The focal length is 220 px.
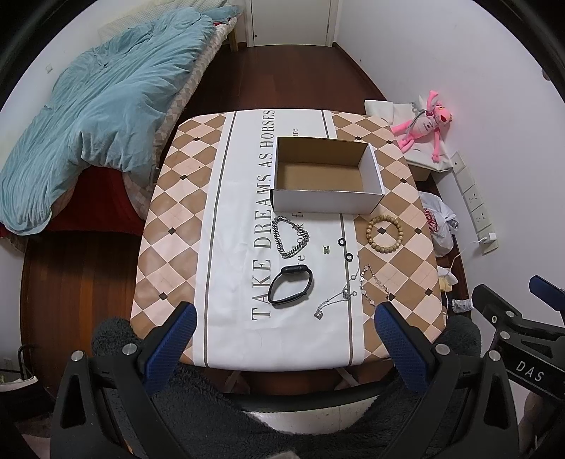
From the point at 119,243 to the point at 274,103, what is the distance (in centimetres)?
120.6

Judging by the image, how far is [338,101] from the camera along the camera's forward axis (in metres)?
1.206

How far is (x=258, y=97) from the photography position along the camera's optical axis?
1.205 meters

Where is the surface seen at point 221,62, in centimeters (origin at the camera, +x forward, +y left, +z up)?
(148.8, 60.1, 170.5)

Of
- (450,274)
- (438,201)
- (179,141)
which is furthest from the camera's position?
(438,201)

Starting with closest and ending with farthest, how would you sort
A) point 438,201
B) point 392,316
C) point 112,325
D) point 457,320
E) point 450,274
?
1. point 392,316
2. point 112,325
3. point 457,320
4. point 450,274
5. point 438,201

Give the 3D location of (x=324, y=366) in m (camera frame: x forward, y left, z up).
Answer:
(0.292, -0.063, -0.196)

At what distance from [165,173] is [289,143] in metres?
0.278

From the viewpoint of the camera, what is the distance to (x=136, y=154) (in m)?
0.378

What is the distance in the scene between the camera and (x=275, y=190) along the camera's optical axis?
317 mm

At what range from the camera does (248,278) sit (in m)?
0.338

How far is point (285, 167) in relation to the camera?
41.4cm

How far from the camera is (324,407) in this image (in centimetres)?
28.2

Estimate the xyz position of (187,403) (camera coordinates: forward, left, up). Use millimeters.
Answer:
(228, 142, -240)

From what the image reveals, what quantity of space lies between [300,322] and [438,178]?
0.990 metres

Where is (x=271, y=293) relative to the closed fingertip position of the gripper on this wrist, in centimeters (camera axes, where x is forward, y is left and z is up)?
(19.9, 1.9, -4.7)

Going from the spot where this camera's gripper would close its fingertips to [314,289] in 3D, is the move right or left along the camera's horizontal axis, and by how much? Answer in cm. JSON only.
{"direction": "right", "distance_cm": 4.7}

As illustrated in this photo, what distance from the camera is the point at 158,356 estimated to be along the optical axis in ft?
0.222

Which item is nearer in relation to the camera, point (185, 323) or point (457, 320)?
point (185, 323)

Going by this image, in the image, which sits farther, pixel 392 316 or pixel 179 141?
pixel 179 141

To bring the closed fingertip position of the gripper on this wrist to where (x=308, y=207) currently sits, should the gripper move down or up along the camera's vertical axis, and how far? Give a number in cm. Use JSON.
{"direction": "up", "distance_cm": 9.0}

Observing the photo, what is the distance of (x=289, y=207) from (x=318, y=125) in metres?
0.256

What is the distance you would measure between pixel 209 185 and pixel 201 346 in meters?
0.295

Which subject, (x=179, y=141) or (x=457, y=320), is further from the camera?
(x=179, y=141)

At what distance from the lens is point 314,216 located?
14.89 inches

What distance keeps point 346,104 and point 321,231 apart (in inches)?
50.05

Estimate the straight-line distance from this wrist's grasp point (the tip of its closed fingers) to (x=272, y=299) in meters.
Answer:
0.205
